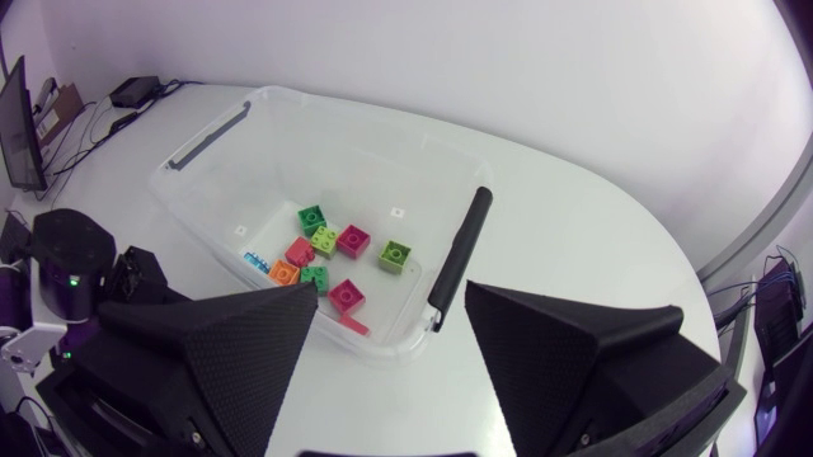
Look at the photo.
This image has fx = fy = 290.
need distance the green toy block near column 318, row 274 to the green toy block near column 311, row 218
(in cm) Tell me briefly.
~8.9 centimetres

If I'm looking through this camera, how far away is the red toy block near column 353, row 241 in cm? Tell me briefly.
The depth is 37.1 centimetres.

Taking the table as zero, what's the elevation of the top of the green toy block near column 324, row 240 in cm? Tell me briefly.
Its top is 2.6 centimetres up.

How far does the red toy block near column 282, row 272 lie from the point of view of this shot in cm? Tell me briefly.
32.6 centimetres or so.

